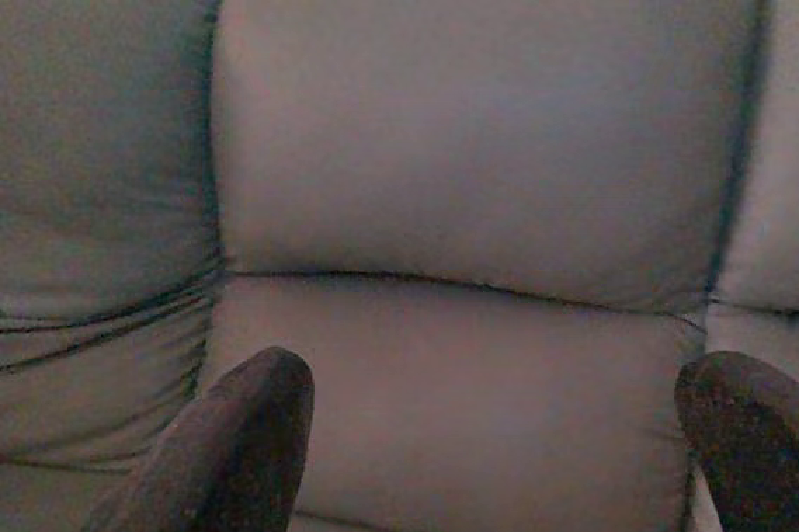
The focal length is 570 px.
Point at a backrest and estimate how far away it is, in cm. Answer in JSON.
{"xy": [472, 190], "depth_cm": 52.5}
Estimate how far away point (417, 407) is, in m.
0.57
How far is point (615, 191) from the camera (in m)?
0.51
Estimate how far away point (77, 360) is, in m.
0.65
